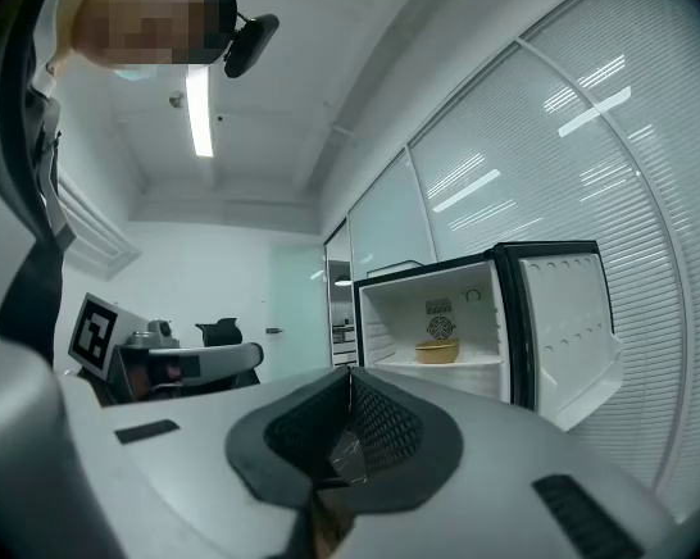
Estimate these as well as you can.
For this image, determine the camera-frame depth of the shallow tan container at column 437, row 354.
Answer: 46.6 centimeters
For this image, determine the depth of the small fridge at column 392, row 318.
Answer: 71.8 centimeters
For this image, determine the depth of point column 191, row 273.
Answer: 218.1 centimeters
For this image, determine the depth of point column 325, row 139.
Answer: 216.9 centimeters
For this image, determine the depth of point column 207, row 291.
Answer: 222.1 centimeters
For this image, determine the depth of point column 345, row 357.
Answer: 273.0 centimeters
